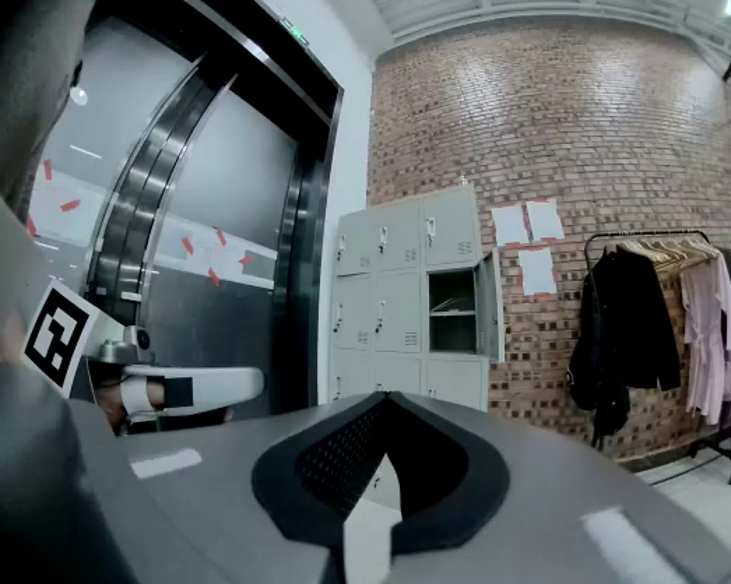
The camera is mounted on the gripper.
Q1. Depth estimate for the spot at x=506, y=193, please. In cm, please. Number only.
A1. 127.2

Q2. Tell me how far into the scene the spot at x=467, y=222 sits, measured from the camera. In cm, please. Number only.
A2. 100.3

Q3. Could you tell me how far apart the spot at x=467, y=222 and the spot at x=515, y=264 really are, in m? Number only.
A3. 0.514

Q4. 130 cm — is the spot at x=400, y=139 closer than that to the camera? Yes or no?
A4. No

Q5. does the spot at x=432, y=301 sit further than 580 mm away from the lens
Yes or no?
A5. Yes

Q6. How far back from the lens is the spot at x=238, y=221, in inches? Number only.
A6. 44.8

